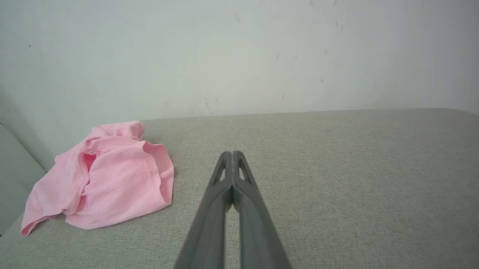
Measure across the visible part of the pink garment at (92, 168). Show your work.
Physical size ≈ 13.4 cm
Edges: (88, 136), (100, 226)
Apparent size = √((100 - 88)² + (226 - 136)²) = 91 px
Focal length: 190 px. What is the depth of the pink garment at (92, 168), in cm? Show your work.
Depth = focal length × physical size / apparent size = 190 × 13.4 / 91 = 28.0 cm
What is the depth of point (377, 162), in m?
0.303
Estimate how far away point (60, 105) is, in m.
0.643
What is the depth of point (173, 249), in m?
0.216
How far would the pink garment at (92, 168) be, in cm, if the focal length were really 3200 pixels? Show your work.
Depth = focal length × physical size / apparent size = 3200 × 13.4 / 91 = 471.2 cm
